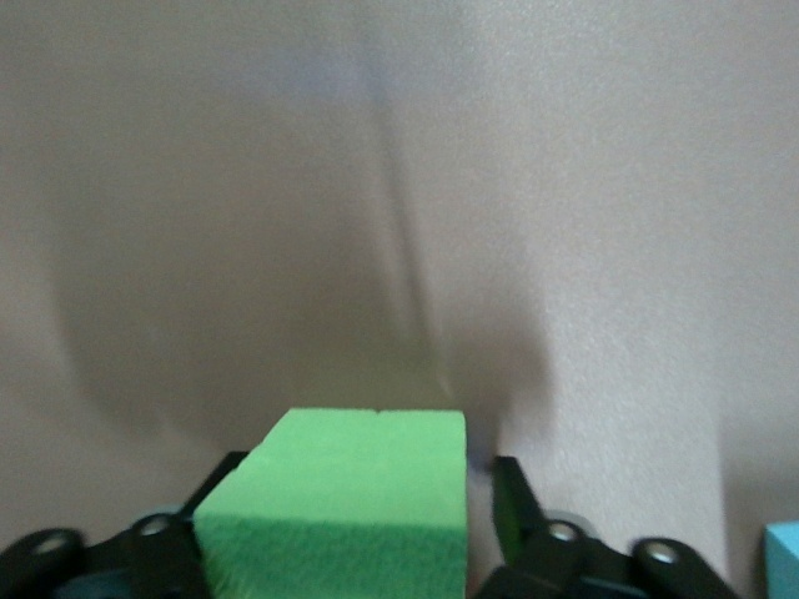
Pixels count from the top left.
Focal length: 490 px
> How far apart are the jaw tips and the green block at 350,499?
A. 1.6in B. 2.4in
B
